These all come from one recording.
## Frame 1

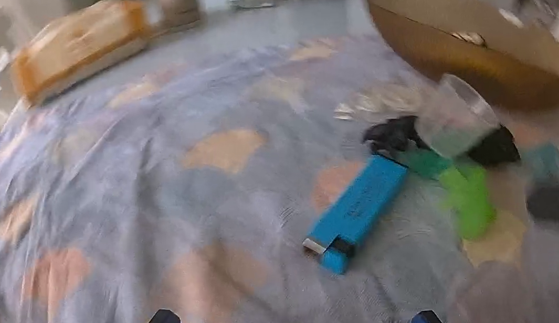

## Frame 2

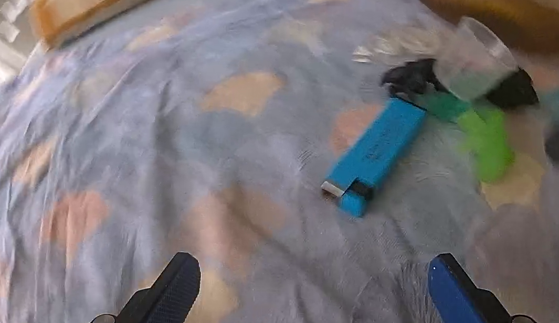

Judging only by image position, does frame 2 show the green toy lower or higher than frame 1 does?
Higher
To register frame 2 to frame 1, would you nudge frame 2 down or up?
Down
